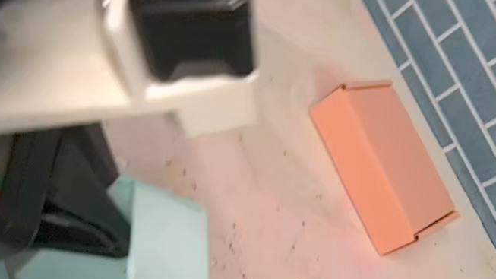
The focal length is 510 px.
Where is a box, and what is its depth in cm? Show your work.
Pixel: (361, 120)
Opposite edges: (345, 85), (419, 237)
Size in pixels = sqrt((419 - 345)**2 + (237 - 85)**2) = 169 px
True size ~ 14.8 cm
Depth = focal length * true size / size in pixels = 510 * 14.8 / 169 = 44.7 cm
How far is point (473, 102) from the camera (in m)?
0.685
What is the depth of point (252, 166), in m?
0.417
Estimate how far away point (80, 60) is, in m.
0.141
